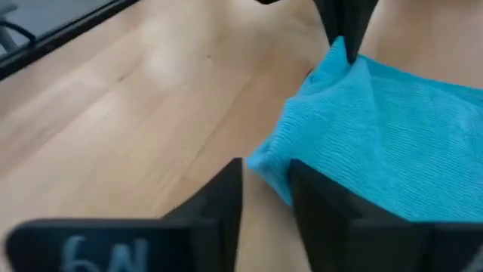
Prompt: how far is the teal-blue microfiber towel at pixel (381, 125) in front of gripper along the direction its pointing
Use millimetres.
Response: ~47 mm

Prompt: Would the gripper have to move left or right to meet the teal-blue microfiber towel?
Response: right

